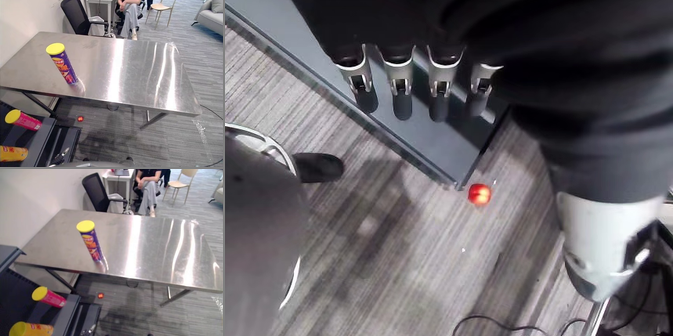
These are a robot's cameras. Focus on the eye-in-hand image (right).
Question: Estimate the small red ball @ column 479, row 193's real width, not how big it looks in the image. I need it in mm. No need to be exact.
Answer: 61

